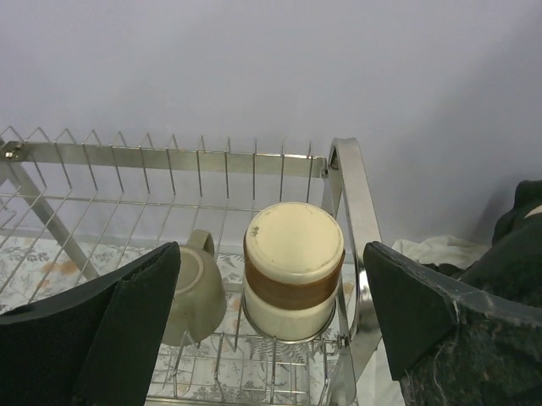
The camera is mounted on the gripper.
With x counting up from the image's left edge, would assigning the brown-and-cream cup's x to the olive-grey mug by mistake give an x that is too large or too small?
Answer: Too large.
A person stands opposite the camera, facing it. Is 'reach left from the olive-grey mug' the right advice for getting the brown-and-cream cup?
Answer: Yes.
